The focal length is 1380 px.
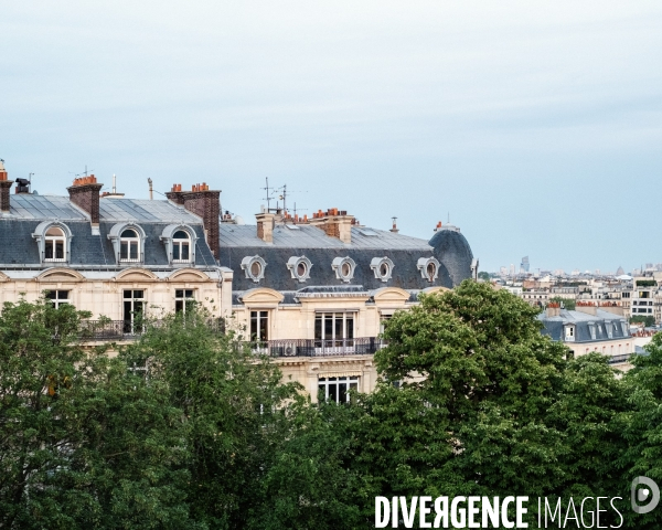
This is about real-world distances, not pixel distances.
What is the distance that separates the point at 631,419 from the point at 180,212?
69.8 feet

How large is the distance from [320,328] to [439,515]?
15742 mm

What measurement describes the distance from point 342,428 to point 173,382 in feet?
19.7

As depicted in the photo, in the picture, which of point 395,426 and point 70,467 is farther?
point 395,426

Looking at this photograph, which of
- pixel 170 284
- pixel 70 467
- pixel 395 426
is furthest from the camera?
pixel 170 284

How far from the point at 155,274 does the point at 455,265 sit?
1564cm

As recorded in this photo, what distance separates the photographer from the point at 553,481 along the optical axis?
143ft

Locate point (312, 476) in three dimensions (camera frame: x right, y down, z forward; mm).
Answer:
(-537, 6230, 40656)

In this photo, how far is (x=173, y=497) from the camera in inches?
1483

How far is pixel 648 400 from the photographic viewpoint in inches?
1679

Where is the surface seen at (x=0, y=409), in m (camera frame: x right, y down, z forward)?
(-8.73, 3.80, 36.44)

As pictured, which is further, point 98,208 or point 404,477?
point 98,208

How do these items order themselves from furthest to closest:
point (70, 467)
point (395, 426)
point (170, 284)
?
1. point (170, 284)
2. point (395, 426)
3. point (70, 467)

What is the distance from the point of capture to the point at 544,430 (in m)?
43.3

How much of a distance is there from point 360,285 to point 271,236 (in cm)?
427

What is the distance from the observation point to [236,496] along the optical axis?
139ft

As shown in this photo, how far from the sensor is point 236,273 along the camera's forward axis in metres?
55.7

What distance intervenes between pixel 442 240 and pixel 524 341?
642 inches

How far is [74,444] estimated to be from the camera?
37625 millimetres

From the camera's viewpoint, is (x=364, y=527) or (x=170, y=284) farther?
(x=170, y=284)

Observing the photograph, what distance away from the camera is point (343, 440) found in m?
44.1

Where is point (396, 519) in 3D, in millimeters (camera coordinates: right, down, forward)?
(2038, 7896, 42812)

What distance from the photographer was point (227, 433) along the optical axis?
138 feet
